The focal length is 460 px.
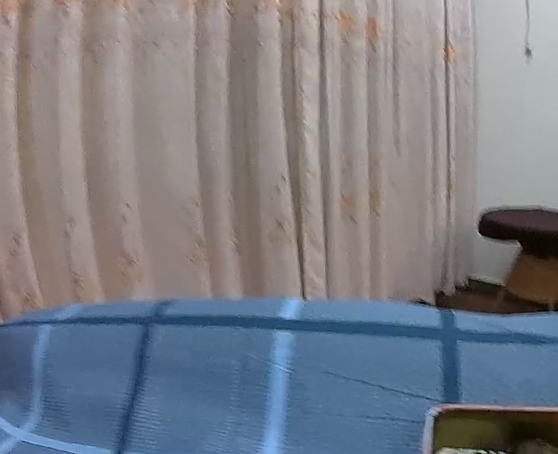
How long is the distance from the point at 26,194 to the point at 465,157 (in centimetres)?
202.8

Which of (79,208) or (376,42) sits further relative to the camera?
(376,42)

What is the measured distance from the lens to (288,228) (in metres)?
1.378

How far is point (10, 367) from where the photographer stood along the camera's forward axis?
1.110ft

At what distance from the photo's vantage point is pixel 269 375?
270 mm

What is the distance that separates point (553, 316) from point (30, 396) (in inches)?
15.89

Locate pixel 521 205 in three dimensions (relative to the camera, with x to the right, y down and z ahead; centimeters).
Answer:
(129.0, -16.6, 222.9)

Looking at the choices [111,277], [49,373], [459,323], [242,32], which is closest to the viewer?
[459,323]

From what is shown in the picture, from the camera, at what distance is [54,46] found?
89.4 cm

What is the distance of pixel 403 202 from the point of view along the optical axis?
1971mm

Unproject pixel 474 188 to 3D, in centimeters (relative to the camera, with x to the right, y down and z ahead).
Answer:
(105.4, -24.5, 235.7)

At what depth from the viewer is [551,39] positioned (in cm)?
195.4

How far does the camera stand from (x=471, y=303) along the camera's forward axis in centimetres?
215.2

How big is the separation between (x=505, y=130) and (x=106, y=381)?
7.956ft

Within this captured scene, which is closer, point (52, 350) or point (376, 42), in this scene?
point (52, 350)

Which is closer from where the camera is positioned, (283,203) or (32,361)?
(32,361)

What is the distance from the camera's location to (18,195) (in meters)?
0.872

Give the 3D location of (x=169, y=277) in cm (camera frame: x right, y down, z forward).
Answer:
(-29.8, 12.4, 120.8)

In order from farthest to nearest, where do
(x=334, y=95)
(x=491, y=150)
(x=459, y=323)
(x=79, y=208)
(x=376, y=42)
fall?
(x=491, y=150) > (x=376, y=42) > (x=334, y=95) > (x=79, y=208) > (x=459, y=323)

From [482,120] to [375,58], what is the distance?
0.950 metres

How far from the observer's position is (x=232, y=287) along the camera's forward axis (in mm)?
1353

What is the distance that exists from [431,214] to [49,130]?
1.691 metres

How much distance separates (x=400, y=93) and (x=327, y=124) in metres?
0.575
